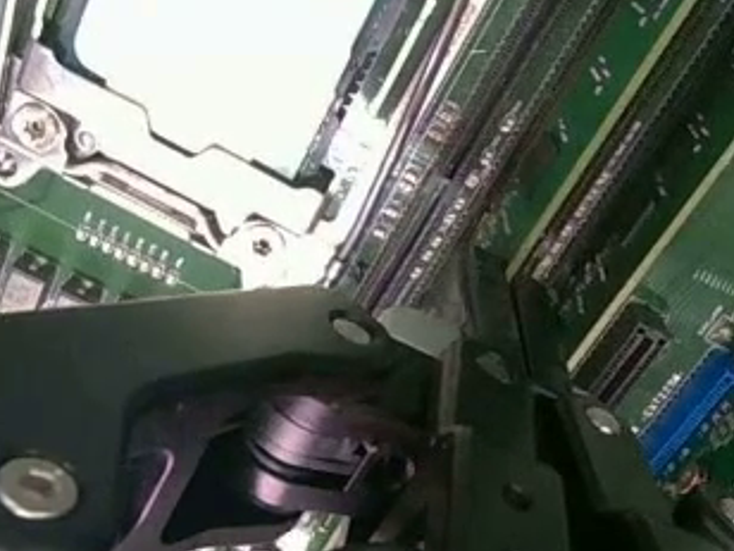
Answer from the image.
Need depth of the CPU socket at pixel column 246, row 1 from the camera. Round it. 16 cm or so.
Say the depth of the spot at column 253, row 8. Round it. About 16 cm.
How much is the distance from the spot at column 492, row 401 to the CPU socket at pixel column 246, row 1? Round it. roughly 8 cm
Please determine how far apart the spot at column 48, row 347 and the spot at column 253, row 8 are. Round it. It comes to 9 cm.
How far off is the spot at column 580, row 406 from the spot at column 644, row 25? Round it. That's roughly 6 cm.
Find the distance between the spot at column 587, row 506 and the spot at column 36, row 325. Round it. Straight line: 6 cm.
Depth estimate for the spot at column 36, row 325, please. Round it. About 9 cm from the camera.
